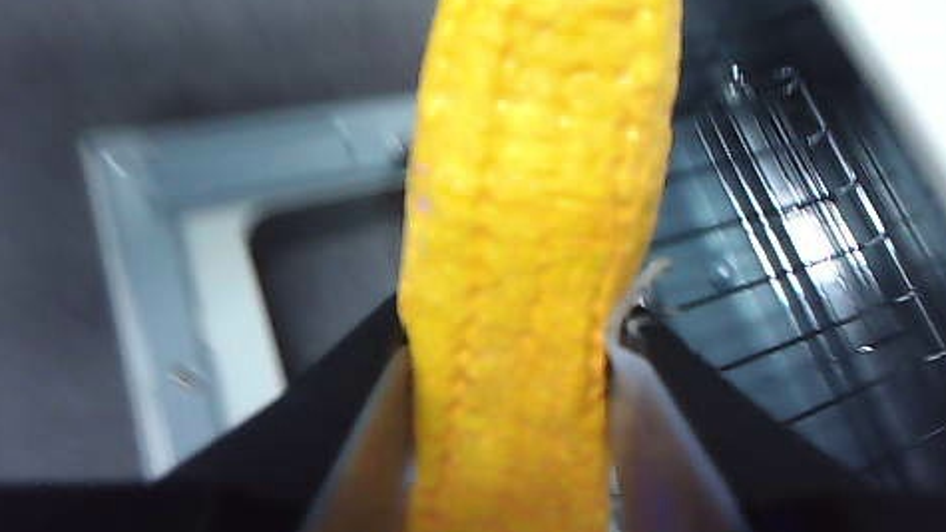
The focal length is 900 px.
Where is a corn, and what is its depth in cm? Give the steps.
Position in the image: (552, 46)
Endpoints: (406, 210), (647, 239)
Apparent size = sqrt((647 - 406)^2 + (239 - 210)^2) = 243 px
Physical size ≈ 3.0 cm
Distance from the camera = focal length * physical size / apparent size = 900 * 3.0 / 243 = 11.1 cm
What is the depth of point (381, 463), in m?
0.102
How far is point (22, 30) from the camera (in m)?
0.333
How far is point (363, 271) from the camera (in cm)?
34.4
